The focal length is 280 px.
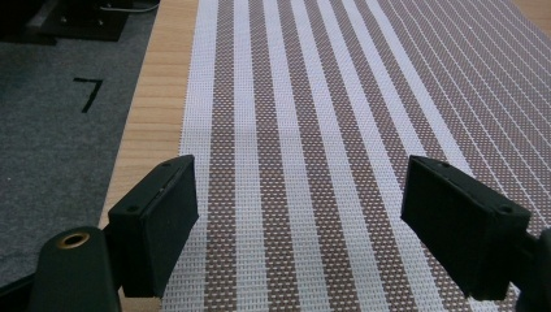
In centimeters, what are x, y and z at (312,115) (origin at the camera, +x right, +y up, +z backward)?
(2.1, 2.3, -15.7)

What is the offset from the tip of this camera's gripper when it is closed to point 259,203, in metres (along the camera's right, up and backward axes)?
(-0.017, -0.013, -0.010)

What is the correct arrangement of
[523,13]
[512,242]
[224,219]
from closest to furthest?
[512,242], [224,219], [523,13]

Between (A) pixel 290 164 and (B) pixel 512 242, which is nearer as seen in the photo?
(B) pixel 512 242

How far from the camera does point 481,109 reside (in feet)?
0.589

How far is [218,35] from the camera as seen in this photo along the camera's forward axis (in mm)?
188

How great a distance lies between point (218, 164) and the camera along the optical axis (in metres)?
0.132

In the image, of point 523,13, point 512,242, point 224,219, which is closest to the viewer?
point 512,242

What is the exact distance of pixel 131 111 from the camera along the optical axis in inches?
5.66

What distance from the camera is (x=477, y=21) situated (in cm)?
24.9

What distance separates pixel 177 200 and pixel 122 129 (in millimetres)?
977

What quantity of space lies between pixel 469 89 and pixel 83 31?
1.396 meters

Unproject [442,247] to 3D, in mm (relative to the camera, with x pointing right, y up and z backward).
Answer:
(47, -26, -79)

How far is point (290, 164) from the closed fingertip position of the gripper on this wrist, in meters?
0.024

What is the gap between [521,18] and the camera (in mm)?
264

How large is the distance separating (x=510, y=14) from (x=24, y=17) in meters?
1.573

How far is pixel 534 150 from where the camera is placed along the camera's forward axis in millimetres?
165

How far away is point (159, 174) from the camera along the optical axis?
0.268 ft

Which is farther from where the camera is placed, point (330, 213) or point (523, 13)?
point (523, 13)

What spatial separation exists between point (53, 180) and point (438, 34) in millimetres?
977

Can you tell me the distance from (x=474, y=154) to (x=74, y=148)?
102.3cm

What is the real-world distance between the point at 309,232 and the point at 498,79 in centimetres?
18.9

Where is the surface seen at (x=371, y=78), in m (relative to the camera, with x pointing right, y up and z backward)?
(0.062, 0.050, -0.182)

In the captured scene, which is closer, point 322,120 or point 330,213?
point 330,213

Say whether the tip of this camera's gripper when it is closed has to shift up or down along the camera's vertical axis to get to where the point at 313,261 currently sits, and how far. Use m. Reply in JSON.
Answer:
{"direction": "down", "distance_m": 0.035}

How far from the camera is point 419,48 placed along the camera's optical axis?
21.1 cm

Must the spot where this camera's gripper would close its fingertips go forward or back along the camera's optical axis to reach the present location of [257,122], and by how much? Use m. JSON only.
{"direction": "forward", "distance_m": 0.036}
